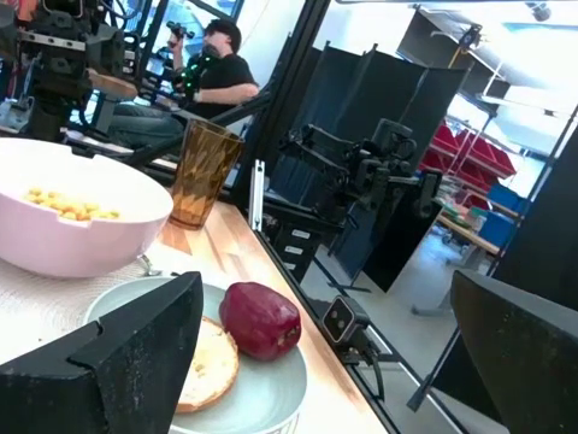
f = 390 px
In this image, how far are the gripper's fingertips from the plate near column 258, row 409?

Around 25.1 cm

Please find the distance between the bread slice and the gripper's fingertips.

Around 22.9 cm

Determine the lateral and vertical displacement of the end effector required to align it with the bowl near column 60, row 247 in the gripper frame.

Left 19.9 cm and down 7.2 cm

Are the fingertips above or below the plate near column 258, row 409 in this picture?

Above

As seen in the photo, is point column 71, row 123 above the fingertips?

Yes

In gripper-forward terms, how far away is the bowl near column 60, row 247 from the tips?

Around 19.2 cm

